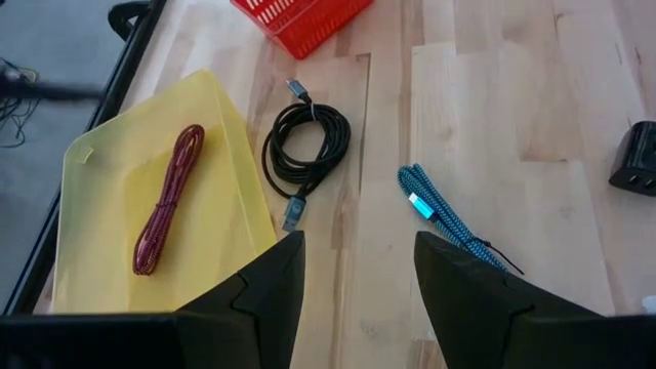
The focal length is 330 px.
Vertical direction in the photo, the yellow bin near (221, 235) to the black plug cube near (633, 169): up.
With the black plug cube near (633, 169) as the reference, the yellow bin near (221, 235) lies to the left in the picture.
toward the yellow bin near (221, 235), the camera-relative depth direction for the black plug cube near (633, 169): farther
